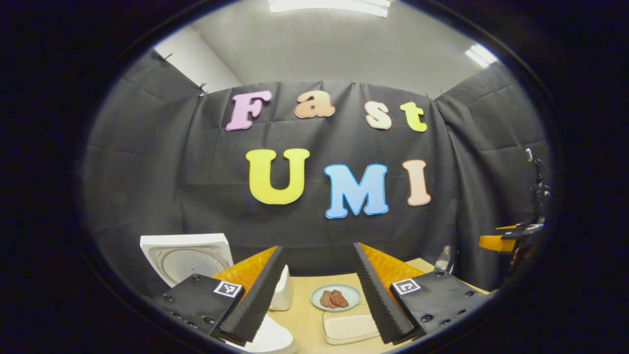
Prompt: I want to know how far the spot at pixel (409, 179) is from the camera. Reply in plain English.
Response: That's 32.5 inches.

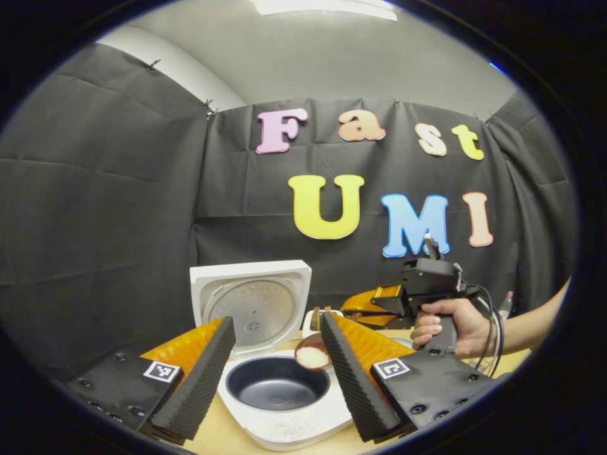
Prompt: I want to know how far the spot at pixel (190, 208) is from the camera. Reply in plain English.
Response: That's 35.7 inches.

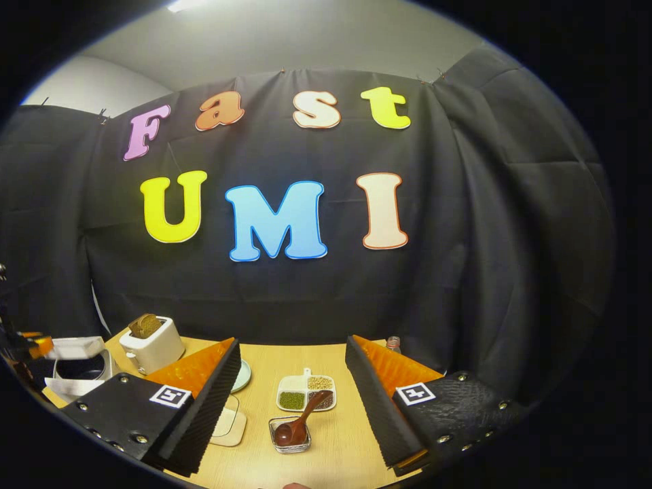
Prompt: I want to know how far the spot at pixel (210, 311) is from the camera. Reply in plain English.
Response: That's 29.8 inches.

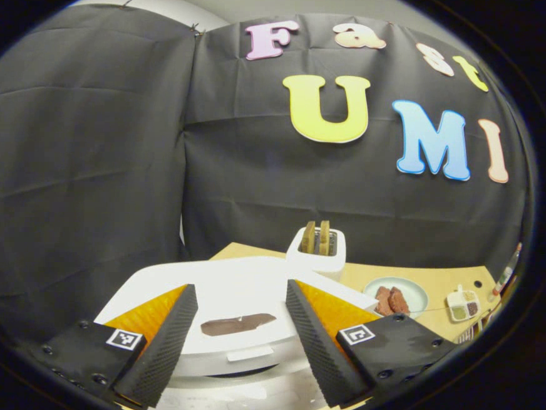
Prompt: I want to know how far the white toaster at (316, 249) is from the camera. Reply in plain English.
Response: That's 18.9 inches.

